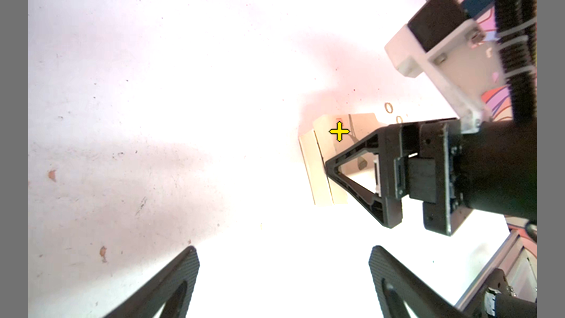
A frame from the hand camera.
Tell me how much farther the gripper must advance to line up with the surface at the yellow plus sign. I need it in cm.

12.3

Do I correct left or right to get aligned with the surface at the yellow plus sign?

right

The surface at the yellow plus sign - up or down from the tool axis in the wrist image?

up

